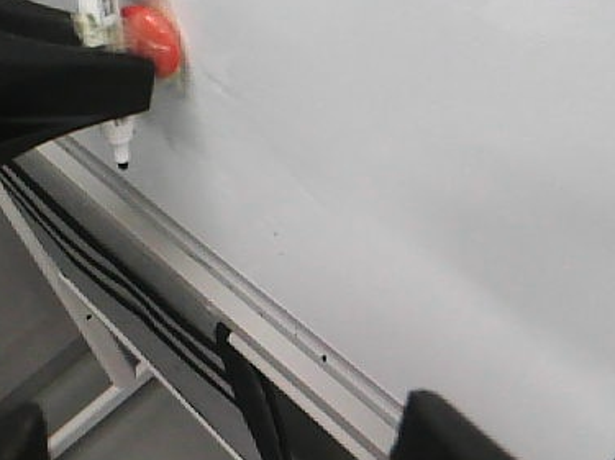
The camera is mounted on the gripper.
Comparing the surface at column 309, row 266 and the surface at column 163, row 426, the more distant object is the surface at column 163, row 426.
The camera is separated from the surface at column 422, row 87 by 20.1 cm.
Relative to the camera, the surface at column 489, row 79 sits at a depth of 18.2 cm.
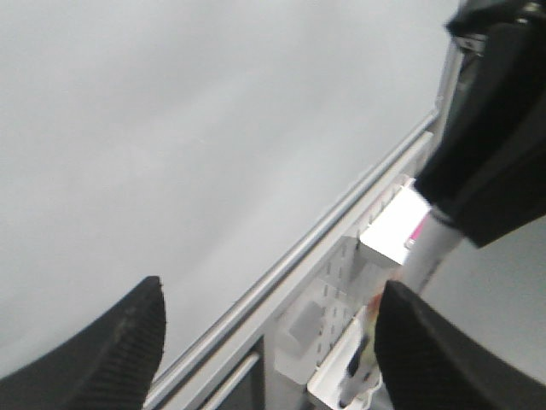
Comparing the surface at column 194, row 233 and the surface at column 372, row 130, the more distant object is the surface at column 372, row 130.
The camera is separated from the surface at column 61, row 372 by 6.9 cm.
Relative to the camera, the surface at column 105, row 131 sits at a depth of 18.3 cm.
